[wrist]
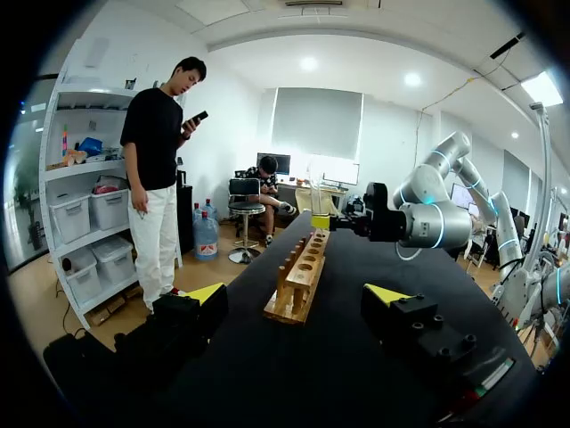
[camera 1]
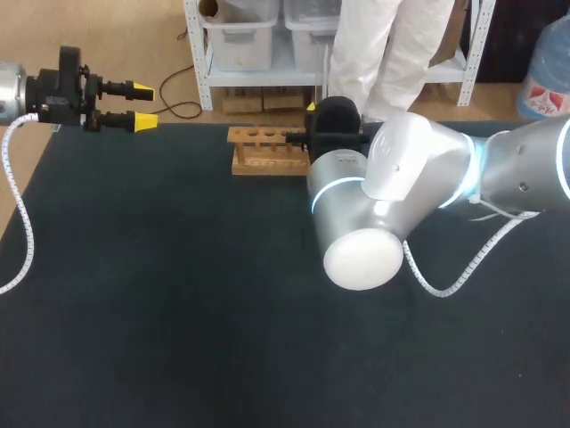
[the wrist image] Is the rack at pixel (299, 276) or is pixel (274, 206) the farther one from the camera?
pixel (274, 206)

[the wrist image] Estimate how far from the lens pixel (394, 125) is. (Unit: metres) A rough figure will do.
2.5 metres

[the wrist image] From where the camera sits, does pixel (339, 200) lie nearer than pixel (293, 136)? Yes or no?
yes

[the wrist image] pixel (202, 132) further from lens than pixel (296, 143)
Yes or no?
no

